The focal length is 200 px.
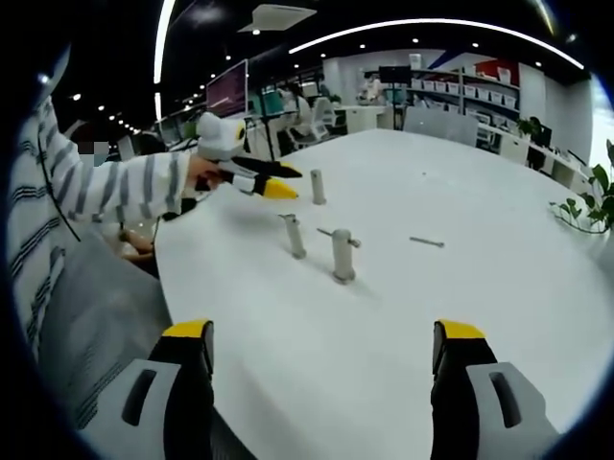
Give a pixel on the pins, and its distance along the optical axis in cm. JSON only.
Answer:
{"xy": [342, 254], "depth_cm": 20.8}

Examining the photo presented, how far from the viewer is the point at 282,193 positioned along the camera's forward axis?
0.874 ft

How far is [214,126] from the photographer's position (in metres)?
0.24

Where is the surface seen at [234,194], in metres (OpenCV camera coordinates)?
(-0.213, -0.105, 0.490)

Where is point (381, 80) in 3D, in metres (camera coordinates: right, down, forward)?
(1.199, -2.871, 2.869)

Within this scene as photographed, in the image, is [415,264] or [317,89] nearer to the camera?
[415,264]

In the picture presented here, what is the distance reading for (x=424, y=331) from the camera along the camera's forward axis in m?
0.16

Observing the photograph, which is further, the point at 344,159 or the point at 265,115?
the point at 265,115

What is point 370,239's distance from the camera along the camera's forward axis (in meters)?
0.28

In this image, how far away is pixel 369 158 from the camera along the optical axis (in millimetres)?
576

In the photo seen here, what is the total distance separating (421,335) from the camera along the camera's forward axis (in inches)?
6.32

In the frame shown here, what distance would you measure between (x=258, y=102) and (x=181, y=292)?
6.675 ft

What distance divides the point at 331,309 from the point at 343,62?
20.651 feet

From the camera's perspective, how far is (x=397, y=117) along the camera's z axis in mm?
3202

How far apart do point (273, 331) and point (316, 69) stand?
6.44m

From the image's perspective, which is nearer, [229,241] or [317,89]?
[229,241]

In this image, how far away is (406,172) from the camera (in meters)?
0.47

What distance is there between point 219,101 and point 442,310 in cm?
99.0
